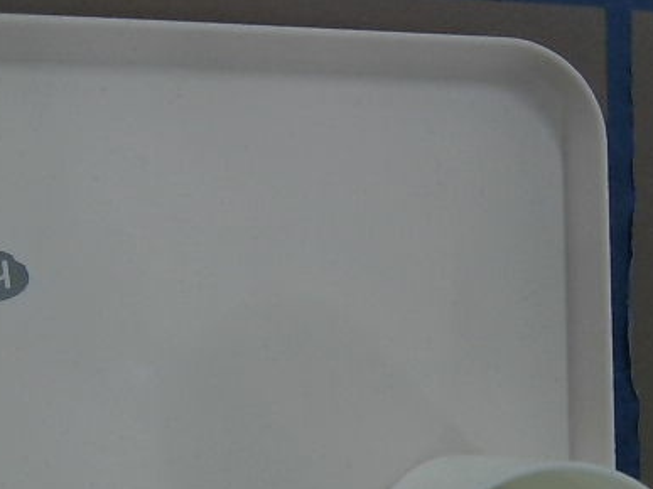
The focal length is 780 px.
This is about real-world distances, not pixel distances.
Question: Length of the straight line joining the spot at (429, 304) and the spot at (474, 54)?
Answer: Roughly 8.6cm in a straight line.

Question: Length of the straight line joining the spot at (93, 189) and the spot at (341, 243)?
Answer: Roughly 8.2cm in a straight line.

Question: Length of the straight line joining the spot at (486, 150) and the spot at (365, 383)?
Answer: Roughly 9.1cm in a straight line.

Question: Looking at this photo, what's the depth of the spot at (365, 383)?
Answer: Maybe 25.8cm.

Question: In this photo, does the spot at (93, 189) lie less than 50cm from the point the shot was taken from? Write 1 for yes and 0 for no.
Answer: 1

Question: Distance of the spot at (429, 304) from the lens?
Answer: It's 26.5cm away.

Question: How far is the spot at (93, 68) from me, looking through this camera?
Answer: 25.9cm from the camera.

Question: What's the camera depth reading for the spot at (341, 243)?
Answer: It's about 26.3cm away.

